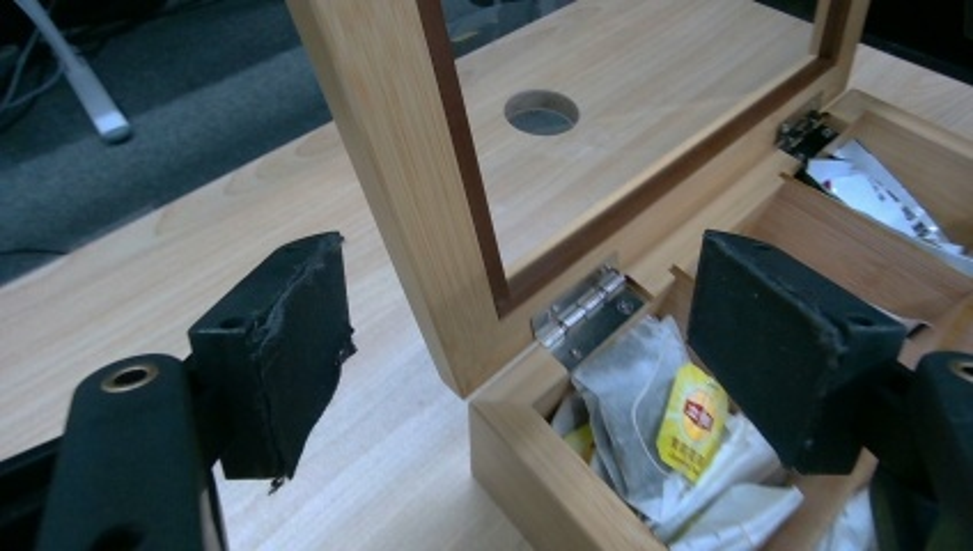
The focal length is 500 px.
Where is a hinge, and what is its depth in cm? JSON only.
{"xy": [602, 301], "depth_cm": 15.6}
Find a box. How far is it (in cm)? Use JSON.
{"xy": [643, 212], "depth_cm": 16.0}
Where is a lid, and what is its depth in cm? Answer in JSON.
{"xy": [448, 175], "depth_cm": 10.6}
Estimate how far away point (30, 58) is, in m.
1.430
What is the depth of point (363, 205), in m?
0.280
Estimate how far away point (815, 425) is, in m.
0.074
